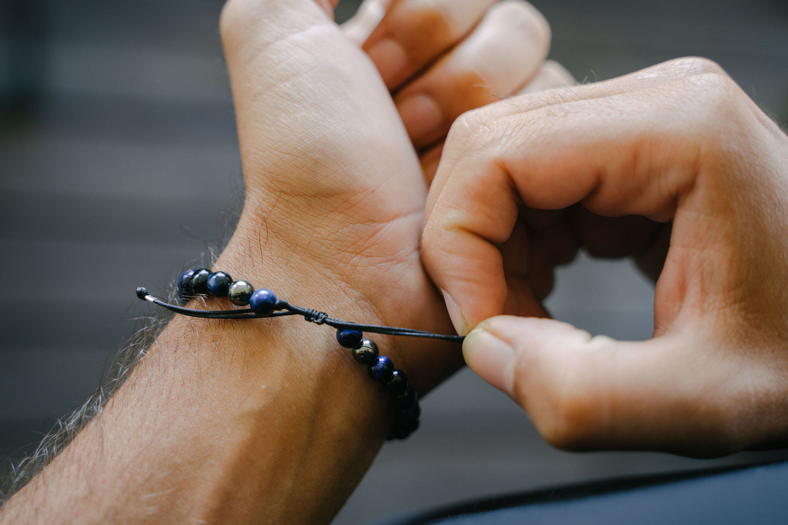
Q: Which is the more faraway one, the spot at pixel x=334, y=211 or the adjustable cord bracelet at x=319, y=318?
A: spot at pixel x=334, y=211
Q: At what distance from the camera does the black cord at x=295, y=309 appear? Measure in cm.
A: 13.7
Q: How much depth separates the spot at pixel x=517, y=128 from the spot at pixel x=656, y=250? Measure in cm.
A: 5.6
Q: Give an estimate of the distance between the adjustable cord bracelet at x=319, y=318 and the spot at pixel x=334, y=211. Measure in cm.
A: 3.6
